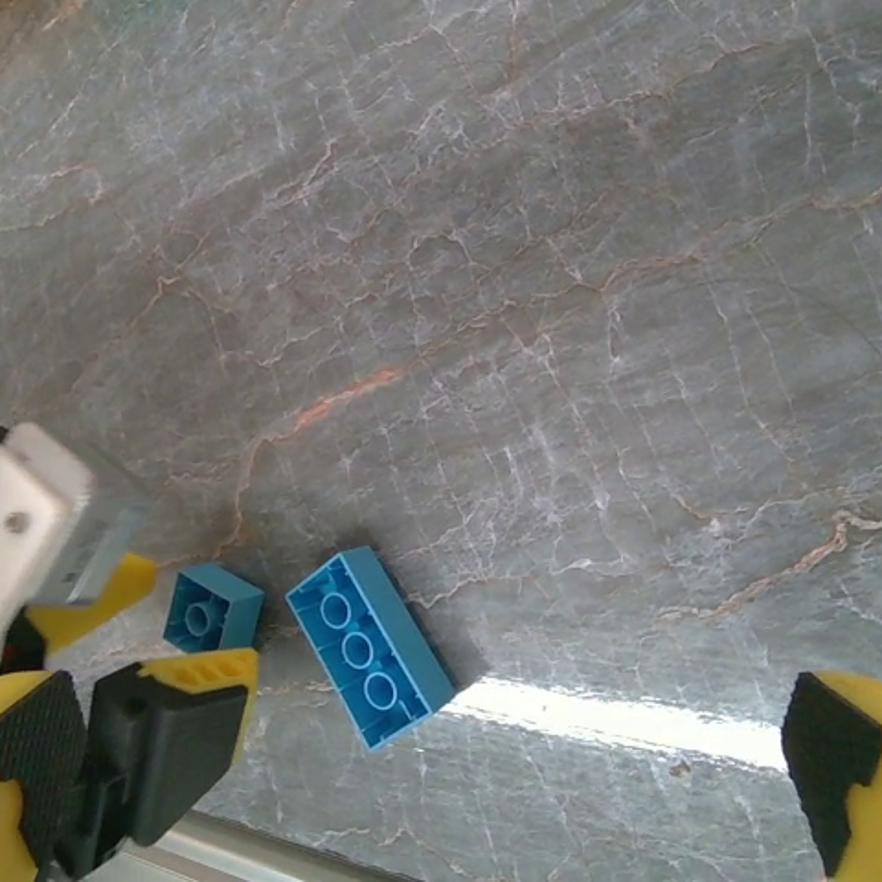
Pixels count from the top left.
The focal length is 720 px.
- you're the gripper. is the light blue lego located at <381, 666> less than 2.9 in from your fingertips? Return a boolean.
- false
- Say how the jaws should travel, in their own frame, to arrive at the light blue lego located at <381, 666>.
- 0.7 in left / 4.5 in down / 5.0 in forward
